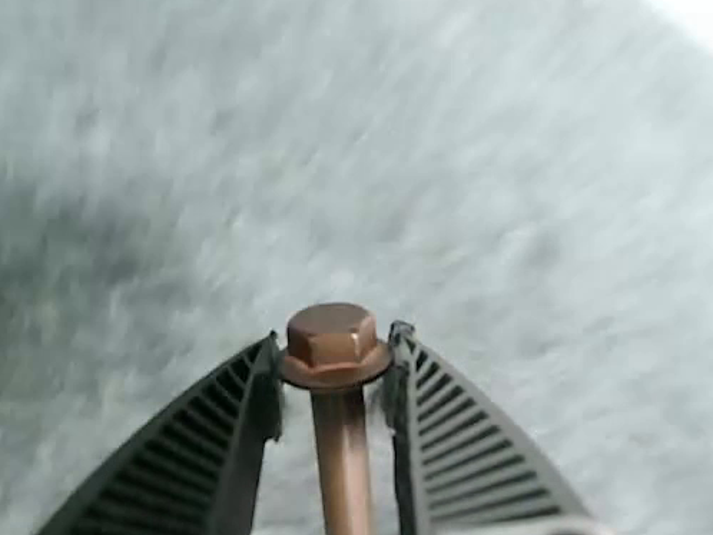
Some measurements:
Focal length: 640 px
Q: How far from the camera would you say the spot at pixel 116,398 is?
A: Estimated at 16 centimetres.
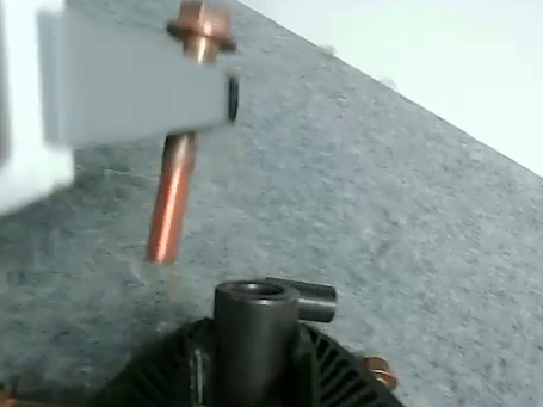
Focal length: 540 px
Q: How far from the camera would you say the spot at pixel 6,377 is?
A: Estimated at 20 centimetres.
